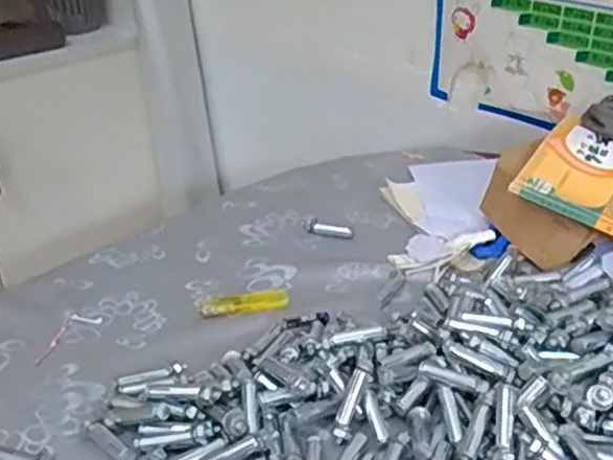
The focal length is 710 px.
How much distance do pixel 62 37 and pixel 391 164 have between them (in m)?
0.801

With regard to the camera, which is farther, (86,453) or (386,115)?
(386,115)

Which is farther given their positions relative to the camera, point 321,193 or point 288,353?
point 321,193

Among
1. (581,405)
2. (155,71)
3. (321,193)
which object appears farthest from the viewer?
(155,71)

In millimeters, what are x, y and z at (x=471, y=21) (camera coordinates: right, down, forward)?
(209, -264, 892)

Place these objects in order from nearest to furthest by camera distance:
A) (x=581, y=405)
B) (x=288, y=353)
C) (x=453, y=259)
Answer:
(x=581, y=405)
(x=288, y=353)
(x=453, y=259)

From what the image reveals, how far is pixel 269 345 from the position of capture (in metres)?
0.572

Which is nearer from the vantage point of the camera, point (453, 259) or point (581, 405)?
point (581, 405)

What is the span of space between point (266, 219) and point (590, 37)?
41.9cm

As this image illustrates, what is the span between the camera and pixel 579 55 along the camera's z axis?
808 mm

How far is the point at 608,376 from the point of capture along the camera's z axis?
484mm

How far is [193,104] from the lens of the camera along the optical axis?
4.579 ft

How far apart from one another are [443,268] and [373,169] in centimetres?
24.0

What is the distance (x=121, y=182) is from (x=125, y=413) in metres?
0.930

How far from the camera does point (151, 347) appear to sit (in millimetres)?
592

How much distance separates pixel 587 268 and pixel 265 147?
905mm

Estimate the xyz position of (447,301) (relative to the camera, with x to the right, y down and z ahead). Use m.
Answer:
(0.121, 0.061, 0.605)

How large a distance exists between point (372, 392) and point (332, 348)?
1.88 inches

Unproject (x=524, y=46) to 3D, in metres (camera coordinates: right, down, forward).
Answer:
(0.265, -0.222, 0.852)

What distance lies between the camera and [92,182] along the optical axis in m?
1.350

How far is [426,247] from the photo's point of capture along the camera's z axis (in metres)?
0.704

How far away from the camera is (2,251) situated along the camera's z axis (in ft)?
4.280

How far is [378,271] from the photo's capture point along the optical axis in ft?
2.190
